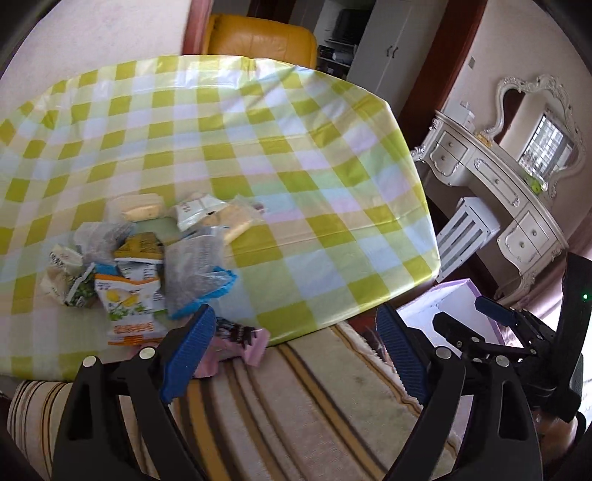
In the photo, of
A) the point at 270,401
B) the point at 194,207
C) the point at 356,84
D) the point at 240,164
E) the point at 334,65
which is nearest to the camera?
the point at 270,401

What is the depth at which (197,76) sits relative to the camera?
1.360 ft

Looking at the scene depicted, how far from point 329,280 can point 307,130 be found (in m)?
0.353

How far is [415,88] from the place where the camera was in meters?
1.183

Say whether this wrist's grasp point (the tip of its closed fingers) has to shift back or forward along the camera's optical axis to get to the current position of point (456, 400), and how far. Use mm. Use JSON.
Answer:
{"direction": "back", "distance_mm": 88}

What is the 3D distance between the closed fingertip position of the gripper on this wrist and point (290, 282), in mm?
118

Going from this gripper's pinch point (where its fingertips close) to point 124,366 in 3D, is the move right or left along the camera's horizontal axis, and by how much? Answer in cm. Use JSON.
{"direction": "left", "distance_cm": 6.1}

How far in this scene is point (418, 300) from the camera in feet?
1.109

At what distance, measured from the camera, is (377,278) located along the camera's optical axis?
0.933 ft

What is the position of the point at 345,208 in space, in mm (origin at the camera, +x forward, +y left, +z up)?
(359, -79, 60)

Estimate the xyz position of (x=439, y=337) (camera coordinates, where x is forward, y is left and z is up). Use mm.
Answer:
(404, -316, -202)

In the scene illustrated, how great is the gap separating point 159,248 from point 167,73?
500 millimetres

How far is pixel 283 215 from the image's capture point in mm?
313

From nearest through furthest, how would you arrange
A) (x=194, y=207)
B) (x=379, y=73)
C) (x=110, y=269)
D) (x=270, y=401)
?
(x=270, y=401) < (x=110, y=269) < (x=194, y=207) < (x=379, y=73)

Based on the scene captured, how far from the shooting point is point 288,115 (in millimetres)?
465

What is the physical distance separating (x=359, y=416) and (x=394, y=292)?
185 mm

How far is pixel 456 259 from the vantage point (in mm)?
1076

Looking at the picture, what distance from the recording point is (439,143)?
3.783ft

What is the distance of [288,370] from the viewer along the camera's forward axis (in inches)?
6.41

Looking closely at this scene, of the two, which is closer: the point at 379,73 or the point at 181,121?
the point at 181,121

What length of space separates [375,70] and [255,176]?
2.102 meters

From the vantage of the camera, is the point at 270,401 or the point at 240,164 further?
the point at 240,164

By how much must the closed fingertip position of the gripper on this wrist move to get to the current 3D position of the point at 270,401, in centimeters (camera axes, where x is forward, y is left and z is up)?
(0.3, 1.9, -7.4)

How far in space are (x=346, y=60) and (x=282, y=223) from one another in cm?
274.4

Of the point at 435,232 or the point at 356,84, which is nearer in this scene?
the point at 435,232

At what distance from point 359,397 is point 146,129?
560mm

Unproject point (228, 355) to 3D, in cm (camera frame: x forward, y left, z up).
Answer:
(17.1, 5.8, -9.2)
